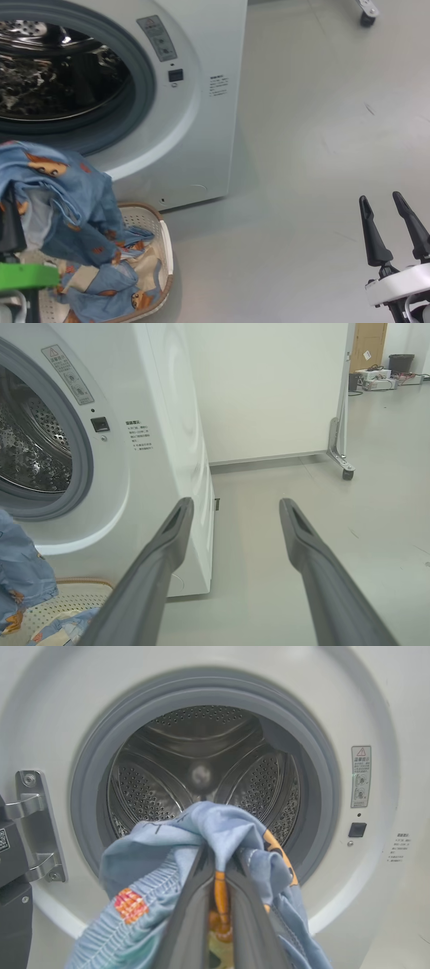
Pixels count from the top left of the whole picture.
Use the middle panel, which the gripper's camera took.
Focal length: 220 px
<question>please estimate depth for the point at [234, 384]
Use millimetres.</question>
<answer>892 mm</answer>
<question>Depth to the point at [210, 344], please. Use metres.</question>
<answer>0.819 m</answer>
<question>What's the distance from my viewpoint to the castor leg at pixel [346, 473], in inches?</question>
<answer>36.5 in</answer>
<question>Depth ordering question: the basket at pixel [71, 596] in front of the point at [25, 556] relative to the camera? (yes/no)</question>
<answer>no</answer>
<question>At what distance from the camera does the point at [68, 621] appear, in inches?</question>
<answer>20.2 in</answer>
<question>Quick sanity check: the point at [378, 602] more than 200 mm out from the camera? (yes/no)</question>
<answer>yes</answer>
